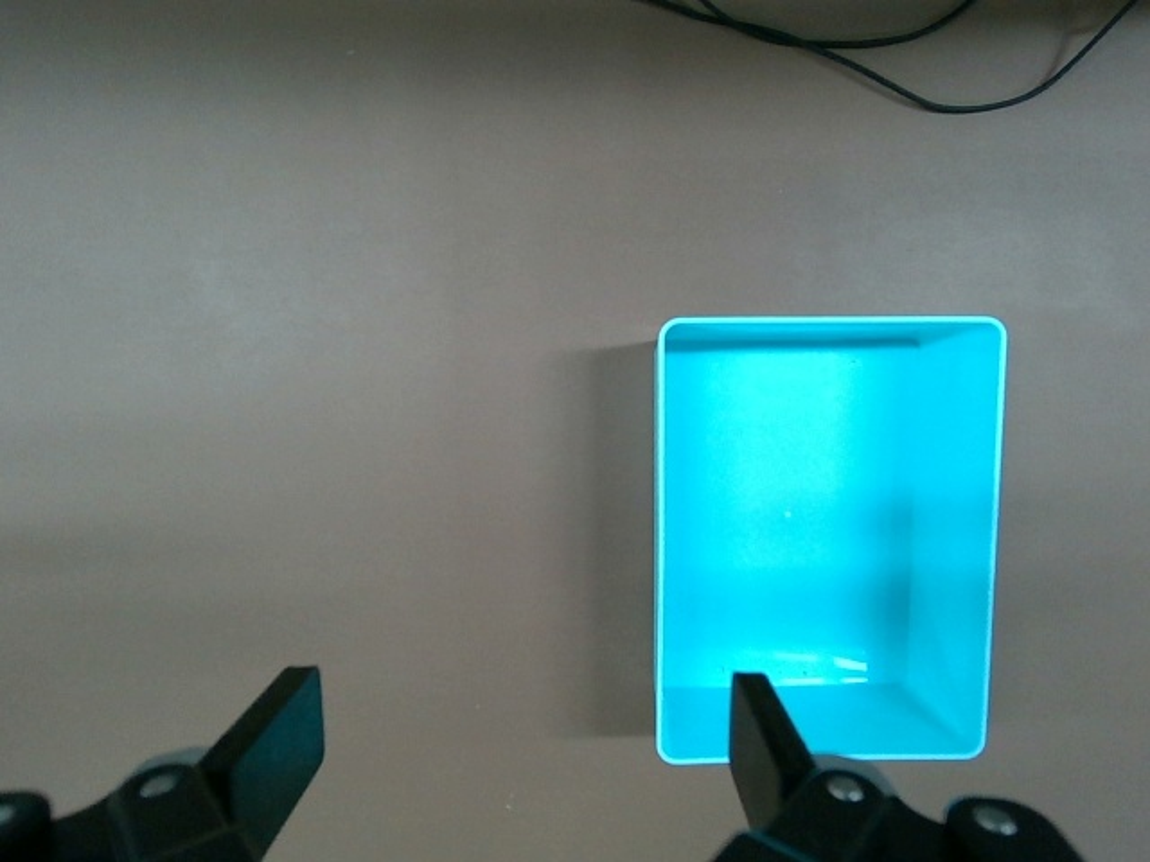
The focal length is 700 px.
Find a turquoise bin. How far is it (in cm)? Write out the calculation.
Position in the image: (829, 466)
Endpoints: (656, 540), (994, 540)
Span in pixels = 994 - 656 = 338 px
Physical span ≈ 25.5 cm
Depth = focal length * physical span / span in pixels = 700 * 25.5 / 338 = 52.8 cm
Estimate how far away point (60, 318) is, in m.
0.571
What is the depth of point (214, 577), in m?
0.591
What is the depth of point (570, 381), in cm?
57.9
